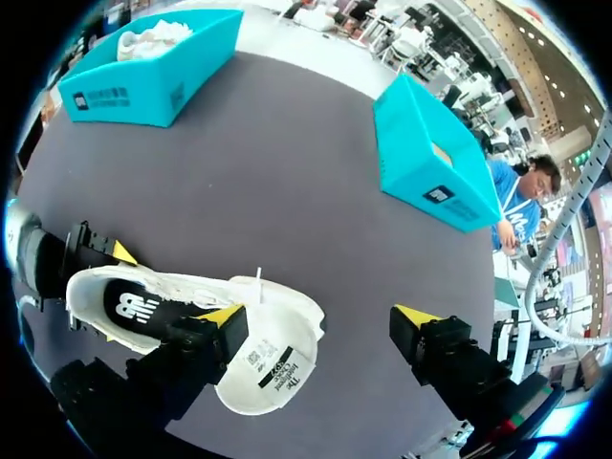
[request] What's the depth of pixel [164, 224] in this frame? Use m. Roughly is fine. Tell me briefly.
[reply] From where the picture was taken, pixel [164, 224] is about 0.21 m away.
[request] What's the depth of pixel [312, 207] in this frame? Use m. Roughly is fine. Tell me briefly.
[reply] From where the picture was taken, pixel [312, 207] is about 0.30 m away.
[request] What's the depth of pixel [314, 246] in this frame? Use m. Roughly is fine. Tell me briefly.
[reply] From where the picture was taken, pixel [314, 246] is about 0.29 m away.
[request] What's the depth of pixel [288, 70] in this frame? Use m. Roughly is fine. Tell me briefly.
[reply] From where the picture was taken, pixel [288, 70] is about 0.37 m away.
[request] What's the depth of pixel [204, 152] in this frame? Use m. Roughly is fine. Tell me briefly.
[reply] From where the picture was taken, pixel [204, 152] is about 0.25 m away.
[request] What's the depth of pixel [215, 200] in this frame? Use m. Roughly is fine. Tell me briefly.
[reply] From where the picture was taken, pixel [215, 200] is about 0.25 m away.
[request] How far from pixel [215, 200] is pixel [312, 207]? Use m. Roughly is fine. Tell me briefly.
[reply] Measured in 3D, the distance from pixel [312, 207] to pixel [215, 200] is 0.14 m.
